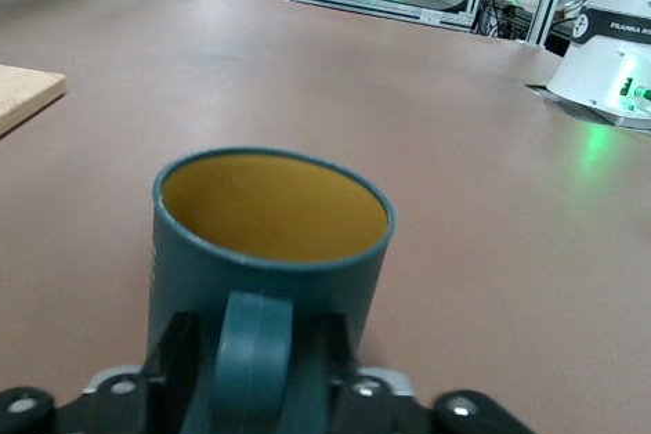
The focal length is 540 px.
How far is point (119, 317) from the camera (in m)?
0.24
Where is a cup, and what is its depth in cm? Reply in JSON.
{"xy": [270, 237], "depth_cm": 21.3}
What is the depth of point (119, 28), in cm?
81.4
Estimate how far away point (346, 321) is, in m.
0.15
